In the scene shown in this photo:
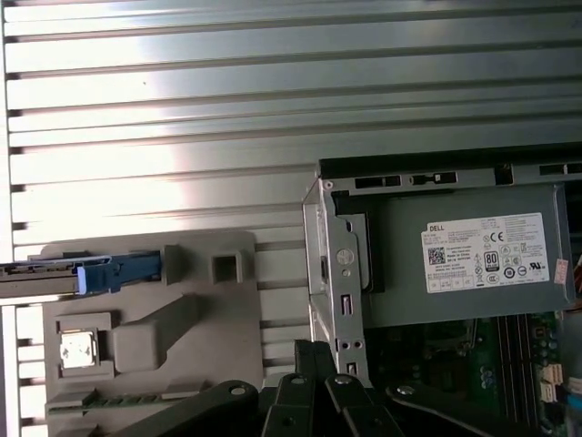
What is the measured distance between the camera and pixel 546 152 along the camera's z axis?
212 millimetres

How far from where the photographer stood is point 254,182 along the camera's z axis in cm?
37.6

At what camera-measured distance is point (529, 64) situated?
38.9 centimetres

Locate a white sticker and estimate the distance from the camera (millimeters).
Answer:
[455, 272], 218 millimeters

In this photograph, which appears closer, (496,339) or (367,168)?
(367,168)

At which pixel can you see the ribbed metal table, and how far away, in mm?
(273,90), 380 mm

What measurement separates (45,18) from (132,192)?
0.209 metres

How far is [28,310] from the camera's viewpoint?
36.6 cm

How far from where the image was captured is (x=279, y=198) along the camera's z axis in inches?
14.81

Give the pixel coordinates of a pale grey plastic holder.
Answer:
(214,300)

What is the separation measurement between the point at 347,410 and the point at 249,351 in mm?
290

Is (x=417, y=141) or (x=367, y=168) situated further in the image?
(x=417, y=141)

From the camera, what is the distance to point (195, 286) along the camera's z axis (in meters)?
0.364

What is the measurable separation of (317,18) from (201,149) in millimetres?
189

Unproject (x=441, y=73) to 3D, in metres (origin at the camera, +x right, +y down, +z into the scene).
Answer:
(0.163, -0.162, 0.386)

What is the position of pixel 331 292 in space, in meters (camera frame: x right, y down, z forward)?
(0.023, 0.039, 0.202)

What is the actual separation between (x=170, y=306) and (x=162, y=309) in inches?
0.71

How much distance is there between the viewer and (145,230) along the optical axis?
0.372 metres

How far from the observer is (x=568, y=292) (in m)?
0.219
